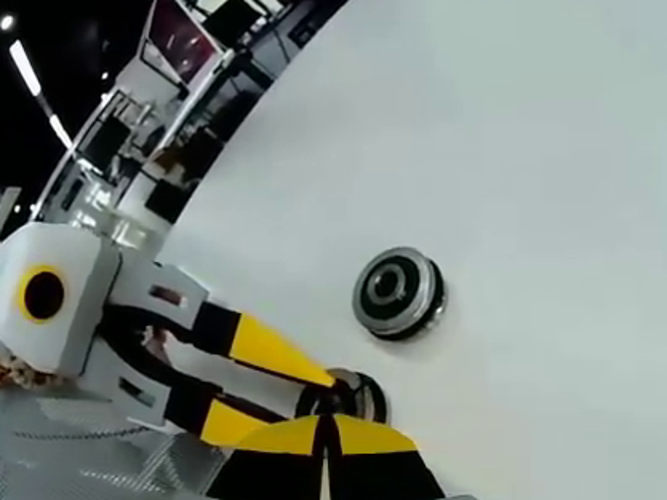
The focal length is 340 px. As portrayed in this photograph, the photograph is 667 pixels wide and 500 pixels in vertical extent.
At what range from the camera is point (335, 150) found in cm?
29.3

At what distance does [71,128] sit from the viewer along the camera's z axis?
12.023ft

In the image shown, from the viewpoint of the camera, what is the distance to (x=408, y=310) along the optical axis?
0.462ft

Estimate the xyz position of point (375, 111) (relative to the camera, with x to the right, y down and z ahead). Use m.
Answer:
(0.038, -0.125, 0.285)

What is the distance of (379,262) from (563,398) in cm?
10.2

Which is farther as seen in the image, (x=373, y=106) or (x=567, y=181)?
(x=373, y=106)

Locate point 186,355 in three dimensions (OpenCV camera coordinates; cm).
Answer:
(-13.8, 9.9, 28.6)

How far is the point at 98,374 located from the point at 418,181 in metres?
0.21

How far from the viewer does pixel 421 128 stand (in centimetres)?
22.7

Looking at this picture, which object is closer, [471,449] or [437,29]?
[471,449]

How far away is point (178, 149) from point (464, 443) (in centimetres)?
381.2

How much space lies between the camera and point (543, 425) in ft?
0.30

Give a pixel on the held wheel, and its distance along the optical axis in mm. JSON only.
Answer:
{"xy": [352, 396], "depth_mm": 138}

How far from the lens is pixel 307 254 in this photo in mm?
237

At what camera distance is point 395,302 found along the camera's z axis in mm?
144

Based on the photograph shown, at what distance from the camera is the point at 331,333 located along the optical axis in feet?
0.60

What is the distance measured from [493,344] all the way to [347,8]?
820mm

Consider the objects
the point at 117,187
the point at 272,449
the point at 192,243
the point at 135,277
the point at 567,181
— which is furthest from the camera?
the point at 117,187
